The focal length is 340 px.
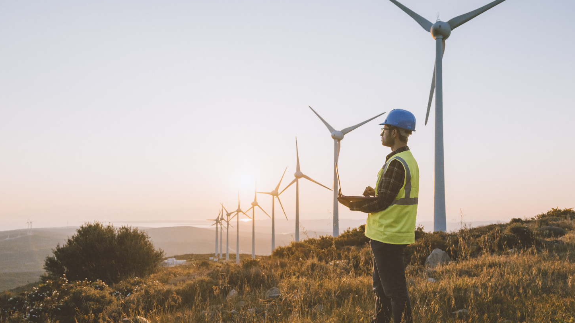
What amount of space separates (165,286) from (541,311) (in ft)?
32.8

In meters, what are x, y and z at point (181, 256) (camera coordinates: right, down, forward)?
(-24.20, 21.73, 78.39)

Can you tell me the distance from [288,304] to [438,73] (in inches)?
860

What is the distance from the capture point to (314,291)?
22.5 feet

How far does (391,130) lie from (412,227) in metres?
1.19

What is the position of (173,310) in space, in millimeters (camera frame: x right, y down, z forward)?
(-2363, 3089, 7090)

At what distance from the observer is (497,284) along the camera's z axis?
650cm

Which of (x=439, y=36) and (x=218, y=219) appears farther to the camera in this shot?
(x=218, y=219)

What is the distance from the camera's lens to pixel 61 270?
68.7 feet

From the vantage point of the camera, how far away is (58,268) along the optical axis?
2114cm

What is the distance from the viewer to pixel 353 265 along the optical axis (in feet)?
37.1

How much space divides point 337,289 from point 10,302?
10.4 meters

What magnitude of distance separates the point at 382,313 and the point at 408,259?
860 centimetres

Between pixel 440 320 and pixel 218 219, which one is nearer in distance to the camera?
pixel 440 320

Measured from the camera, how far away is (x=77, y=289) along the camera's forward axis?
32.9 ft

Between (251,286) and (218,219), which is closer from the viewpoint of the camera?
(251,286)

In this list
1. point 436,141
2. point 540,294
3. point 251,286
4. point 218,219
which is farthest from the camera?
point 218,219

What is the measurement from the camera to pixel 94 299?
9515 millimetres

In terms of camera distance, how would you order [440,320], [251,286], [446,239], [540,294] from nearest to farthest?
[440,320]
[540,294]
[251,286]
[446,239]

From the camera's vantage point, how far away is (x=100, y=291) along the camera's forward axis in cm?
1056

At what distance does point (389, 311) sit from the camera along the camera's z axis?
4124mm

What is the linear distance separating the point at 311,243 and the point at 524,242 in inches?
381

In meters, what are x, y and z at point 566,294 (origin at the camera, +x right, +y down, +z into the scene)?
(4.75, 2.27, 5.86)
